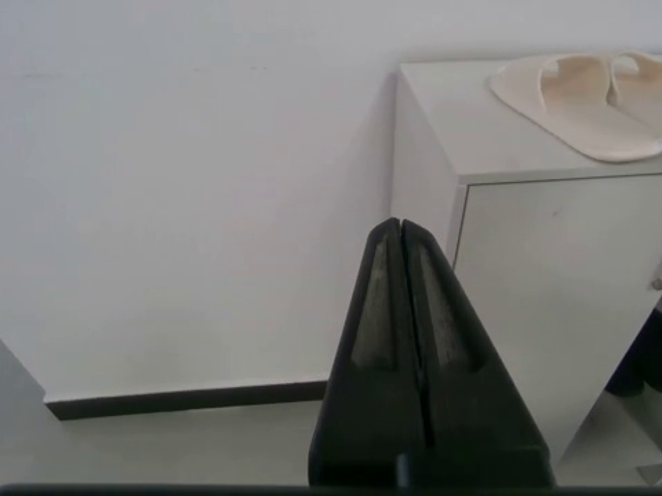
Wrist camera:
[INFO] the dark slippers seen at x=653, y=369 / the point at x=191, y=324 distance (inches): 22.4
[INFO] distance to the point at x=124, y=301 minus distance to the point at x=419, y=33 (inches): 7.5
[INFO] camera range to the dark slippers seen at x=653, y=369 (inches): 19.3
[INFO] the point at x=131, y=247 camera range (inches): 20.4
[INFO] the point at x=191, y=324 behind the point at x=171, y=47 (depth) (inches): 8.8
